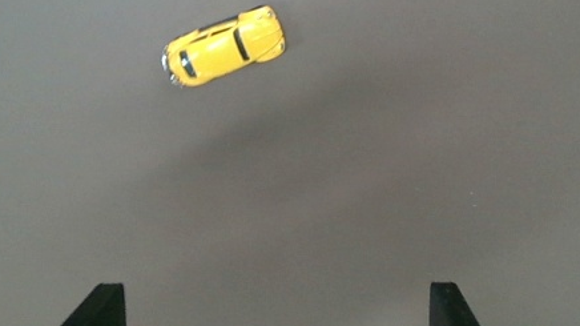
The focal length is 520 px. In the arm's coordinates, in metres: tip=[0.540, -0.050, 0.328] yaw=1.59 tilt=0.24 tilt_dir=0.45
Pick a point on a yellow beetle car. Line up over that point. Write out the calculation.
Yellow beetle car: pixel (217, 49)
Going straight down, the gripper lands at: (264, 60)
Offset right in the picture ≈ -0.040 m
Offset up in the picture ≈ 0.015 m
Picture right, in the arm's axes = (cos(yaw), sin(yaw)) = (cos(1.59), sin(1.59)) = (-0.019, 1.000)
Picture up, in the arm's axes = (-sin(yaw), cos(yaw)) = (-1.000, -0.019)
Move = offset right · picture right + offset up · picture up = -0.040 · (-0.019, 1.000) + 0.015 · (-1.000, -0.019) = (-0.014, -0.040) m
Goal = tip + move = (0.540, -0.050) + (-0.014, -0.040) = (0.526, -0.090) m
Length of the move = √((-0.014)² + (-0.040)²) = 0.042 m
Lined up before moving (within 0.02 m)? 0.042 ≥ 0.02, so no
